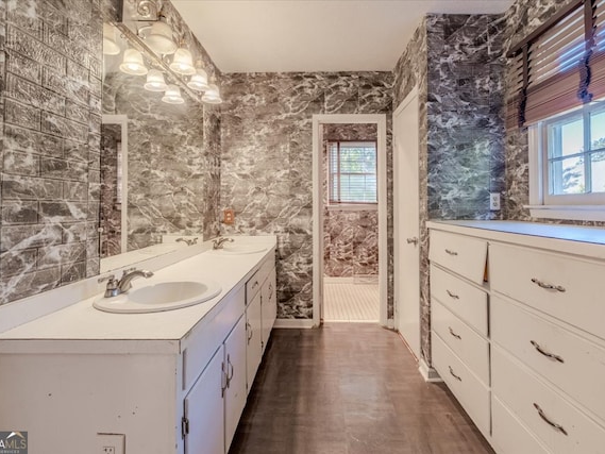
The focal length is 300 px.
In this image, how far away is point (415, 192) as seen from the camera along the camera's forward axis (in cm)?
229

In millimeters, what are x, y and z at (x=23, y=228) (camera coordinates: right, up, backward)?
(-899, -3, -948)

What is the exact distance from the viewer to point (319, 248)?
2928mm

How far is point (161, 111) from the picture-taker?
183 centimetres

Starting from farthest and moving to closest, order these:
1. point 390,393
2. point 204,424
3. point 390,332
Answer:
point 390,332, point 390,393, point 204,424

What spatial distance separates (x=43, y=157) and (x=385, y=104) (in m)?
2.70

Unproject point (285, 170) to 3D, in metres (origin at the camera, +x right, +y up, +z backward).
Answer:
(-0.17, 0.55, -2.91)

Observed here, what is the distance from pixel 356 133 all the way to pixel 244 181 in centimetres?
252

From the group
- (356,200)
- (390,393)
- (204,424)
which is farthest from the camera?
(356,200)

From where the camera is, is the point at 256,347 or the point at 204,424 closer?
the point at 204,424

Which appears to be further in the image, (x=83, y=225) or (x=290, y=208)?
(x=290, y=208)

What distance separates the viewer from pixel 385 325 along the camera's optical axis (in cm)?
294

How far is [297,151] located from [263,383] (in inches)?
79.5

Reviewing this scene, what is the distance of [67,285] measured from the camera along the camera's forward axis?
43.1 inches

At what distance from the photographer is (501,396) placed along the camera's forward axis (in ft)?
4.18

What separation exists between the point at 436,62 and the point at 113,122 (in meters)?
2.01

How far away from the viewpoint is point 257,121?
114 inches

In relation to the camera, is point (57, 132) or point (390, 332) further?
point (390, 332)

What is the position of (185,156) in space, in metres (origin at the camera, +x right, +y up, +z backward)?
(-0.84, 0.50, -2.12)

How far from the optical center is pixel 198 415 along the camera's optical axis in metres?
0.95

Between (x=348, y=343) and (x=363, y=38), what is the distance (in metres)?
2.50

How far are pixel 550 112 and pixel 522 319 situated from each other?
121cm

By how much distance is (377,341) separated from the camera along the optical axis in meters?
2.62
